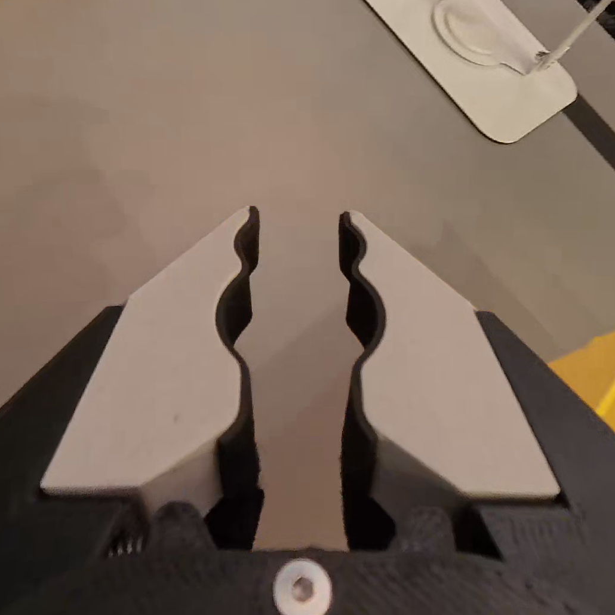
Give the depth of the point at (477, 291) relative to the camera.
14.1 in.
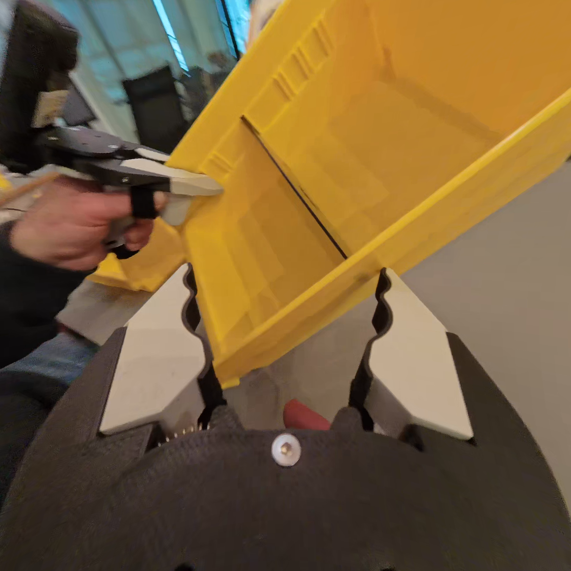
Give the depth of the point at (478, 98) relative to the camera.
6.7 in.
